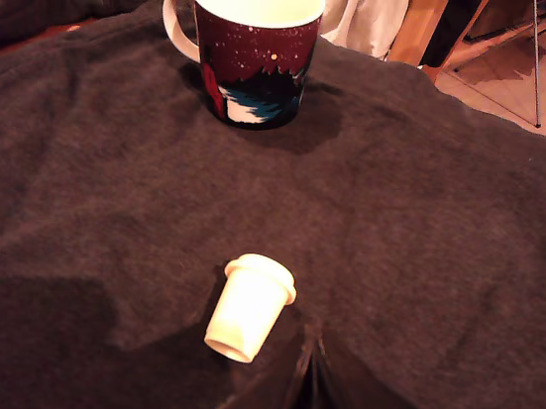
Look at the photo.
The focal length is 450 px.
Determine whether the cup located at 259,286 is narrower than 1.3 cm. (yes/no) no
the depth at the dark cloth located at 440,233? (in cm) 27.8
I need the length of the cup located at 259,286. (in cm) 4.9
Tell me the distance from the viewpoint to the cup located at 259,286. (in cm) 20.7
